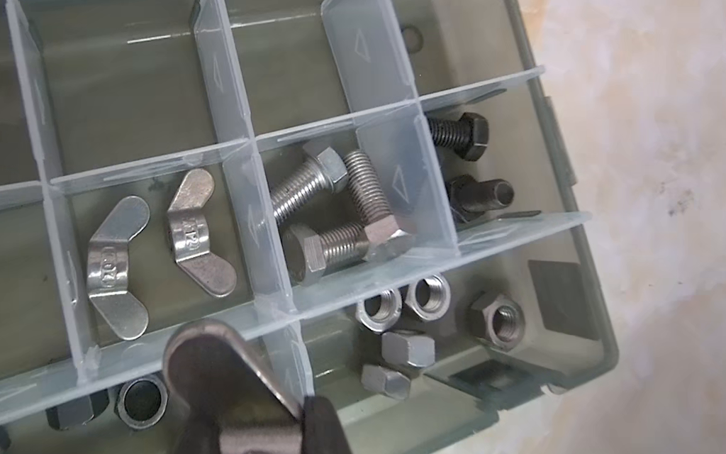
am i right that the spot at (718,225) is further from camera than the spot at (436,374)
yes
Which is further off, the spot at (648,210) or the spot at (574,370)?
The spot at (648,210) is farther.
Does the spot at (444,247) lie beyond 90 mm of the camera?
yes
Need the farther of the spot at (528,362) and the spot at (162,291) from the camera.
Probably the spot at (528,362).
